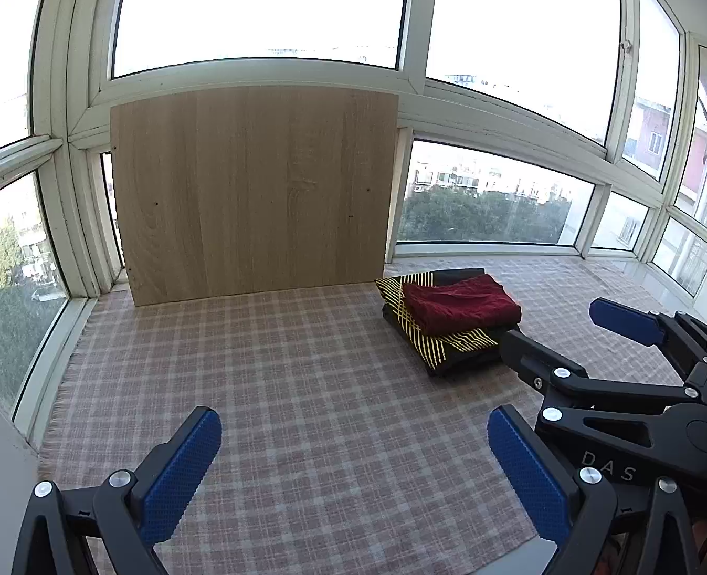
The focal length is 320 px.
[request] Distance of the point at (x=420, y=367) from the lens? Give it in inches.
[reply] roughly 20.4 inches
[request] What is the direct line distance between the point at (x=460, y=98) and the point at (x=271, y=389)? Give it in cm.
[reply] roughly 73.6 centimeters
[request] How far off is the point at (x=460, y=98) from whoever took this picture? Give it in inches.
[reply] roughly 25.4 inches
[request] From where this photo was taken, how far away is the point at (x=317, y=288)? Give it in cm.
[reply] roughly 68.1 centimeters
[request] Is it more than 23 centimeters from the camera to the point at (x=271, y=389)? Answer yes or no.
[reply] yes
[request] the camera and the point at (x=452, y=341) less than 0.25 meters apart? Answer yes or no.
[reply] no
